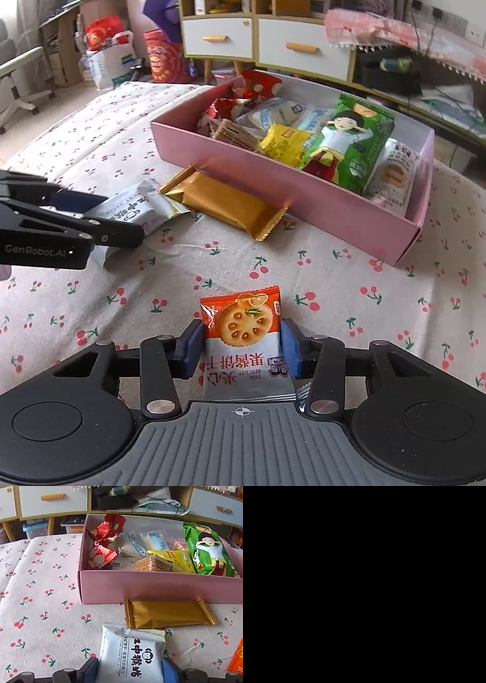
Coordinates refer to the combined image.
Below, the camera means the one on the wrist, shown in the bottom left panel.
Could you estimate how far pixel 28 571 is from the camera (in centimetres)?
26.2

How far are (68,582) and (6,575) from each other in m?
0.11

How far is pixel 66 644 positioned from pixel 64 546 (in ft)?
0.67

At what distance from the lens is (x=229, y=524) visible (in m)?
1.05

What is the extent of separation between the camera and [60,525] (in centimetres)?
103.4

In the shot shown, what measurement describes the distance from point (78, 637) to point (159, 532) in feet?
0.82

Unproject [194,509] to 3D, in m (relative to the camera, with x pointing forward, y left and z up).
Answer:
(0.983, -0.404, 0.444)

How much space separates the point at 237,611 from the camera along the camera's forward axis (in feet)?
0.76

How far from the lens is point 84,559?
223mm

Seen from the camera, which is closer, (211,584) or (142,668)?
(142,668)

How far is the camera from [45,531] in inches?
40.02

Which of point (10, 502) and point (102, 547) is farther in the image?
point (10, 502)

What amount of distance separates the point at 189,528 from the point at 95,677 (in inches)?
9.27

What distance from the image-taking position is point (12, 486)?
0.77m

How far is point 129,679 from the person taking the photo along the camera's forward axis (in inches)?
4.88

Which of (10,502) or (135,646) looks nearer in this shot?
(135,646)

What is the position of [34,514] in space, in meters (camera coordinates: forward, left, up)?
(0.897, 0.457, 0.387)

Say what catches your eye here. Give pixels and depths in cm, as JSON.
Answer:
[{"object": "gold wrapped bar", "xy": [169, 613], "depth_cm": 20.0}, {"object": "pink box", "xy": [170, 590], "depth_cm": 21.3}, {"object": "green bag", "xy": [209, 552], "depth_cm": 22.8}, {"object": "white snack packet", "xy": [131, 669], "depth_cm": 12.8}]
